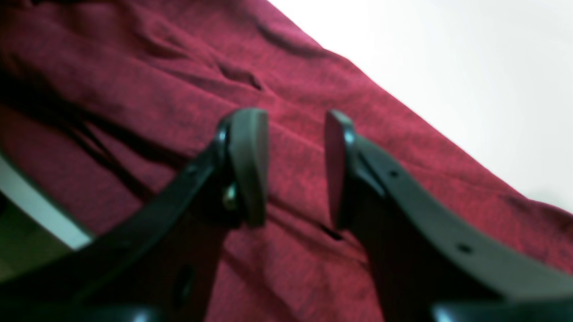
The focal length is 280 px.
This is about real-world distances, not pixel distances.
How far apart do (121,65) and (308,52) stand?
0.114 meters

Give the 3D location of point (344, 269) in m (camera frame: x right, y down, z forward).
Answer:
(0.033, 0.062, 0.161)

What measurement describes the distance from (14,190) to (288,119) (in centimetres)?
15.4

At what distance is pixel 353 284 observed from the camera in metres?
0.161

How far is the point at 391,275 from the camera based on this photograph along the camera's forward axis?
74 millimetres

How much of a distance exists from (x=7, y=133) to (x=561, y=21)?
1.292 feet

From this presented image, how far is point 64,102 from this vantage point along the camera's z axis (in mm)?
160

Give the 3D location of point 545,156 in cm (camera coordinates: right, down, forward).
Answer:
(18.4, -0.3, 19.3)

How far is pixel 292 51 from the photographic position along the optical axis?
0.186 meters

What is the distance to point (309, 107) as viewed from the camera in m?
0.181

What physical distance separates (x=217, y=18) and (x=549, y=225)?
0.852ft

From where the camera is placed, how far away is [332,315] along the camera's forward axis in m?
0.156

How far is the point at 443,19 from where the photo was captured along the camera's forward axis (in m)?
0.203

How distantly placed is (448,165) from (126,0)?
0.236 m

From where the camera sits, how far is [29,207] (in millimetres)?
154

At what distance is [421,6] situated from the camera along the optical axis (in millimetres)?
203

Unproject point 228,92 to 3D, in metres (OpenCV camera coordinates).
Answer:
(-0.035, -0.041, 0.171)
